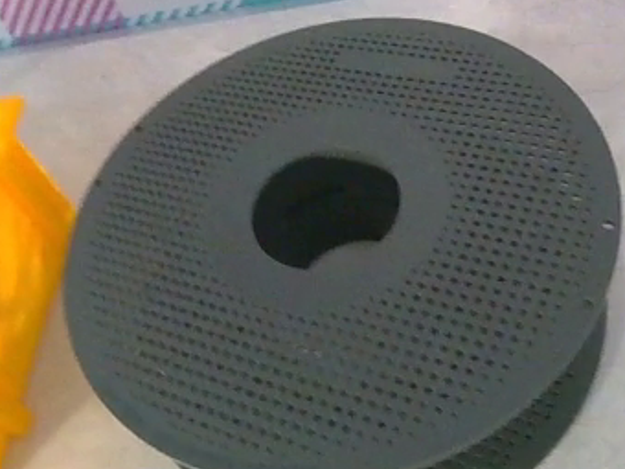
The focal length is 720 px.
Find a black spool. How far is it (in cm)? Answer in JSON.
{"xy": [488, 265], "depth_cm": 22.9}
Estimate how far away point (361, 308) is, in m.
0.229
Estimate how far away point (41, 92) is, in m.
0.447
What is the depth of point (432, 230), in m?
0.241
